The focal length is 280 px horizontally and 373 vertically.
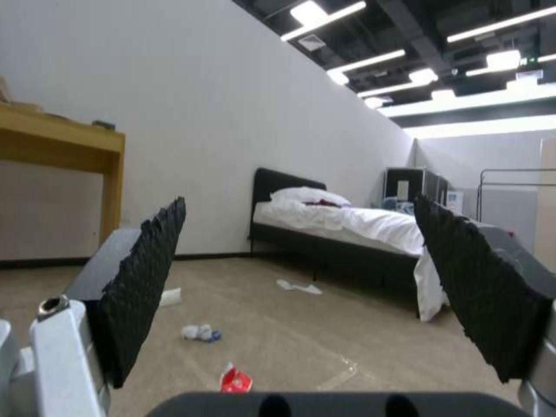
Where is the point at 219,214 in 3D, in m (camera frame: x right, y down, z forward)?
(-0.644, 0.049, 3.062)

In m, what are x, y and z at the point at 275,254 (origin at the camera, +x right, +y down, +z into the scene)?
(-0.050, 0.451, 3.691)

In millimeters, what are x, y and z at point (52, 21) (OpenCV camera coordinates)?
(-1615, -1003, 1999)

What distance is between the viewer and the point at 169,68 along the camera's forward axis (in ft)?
8.55

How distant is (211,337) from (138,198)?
1.56 metres

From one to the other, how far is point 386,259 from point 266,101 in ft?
6.67

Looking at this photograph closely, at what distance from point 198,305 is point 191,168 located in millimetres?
1364

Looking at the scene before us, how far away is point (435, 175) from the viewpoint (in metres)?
5.49

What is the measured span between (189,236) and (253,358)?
1.79 metres

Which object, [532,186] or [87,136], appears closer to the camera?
[87,136]

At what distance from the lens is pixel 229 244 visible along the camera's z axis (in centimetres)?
316.4

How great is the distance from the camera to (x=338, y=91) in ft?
14.70

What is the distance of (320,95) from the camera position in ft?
13.70

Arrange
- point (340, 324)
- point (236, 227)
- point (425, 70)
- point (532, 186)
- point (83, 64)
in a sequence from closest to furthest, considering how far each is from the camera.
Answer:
1. point (340, 324)
2. point (83, 64)
3. point (236, 227)
4. point (532, 186)
5. point (425, 70)

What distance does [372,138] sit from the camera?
531.6cm

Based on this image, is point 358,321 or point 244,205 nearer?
point 358,321

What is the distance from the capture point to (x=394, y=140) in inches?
233.98

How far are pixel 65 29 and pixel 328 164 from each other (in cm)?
333.2

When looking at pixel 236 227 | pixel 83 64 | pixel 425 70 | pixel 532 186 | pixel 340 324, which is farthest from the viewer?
pixel 425 70

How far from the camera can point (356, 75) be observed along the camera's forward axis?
25.580 feet

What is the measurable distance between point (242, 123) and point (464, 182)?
4.84m

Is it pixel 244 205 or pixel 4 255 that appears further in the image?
pixel 244 205

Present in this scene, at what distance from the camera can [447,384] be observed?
122.6 cm
